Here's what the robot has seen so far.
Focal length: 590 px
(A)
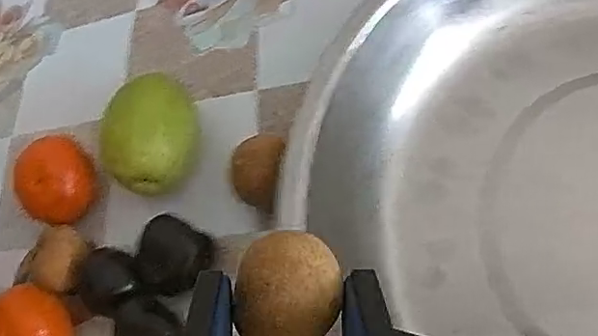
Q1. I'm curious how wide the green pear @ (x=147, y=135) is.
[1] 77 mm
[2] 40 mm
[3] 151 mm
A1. 2

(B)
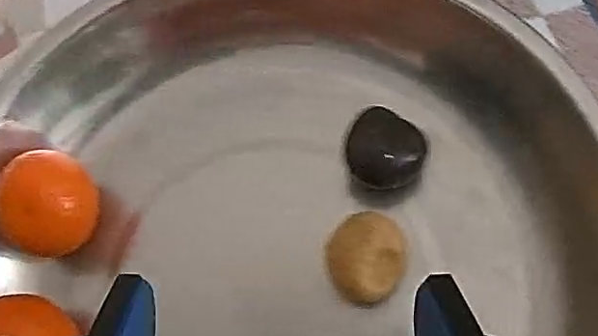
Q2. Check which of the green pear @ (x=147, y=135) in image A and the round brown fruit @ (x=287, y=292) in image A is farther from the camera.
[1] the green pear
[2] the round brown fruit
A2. 1

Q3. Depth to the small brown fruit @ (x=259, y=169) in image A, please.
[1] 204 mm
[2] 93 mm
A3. 1

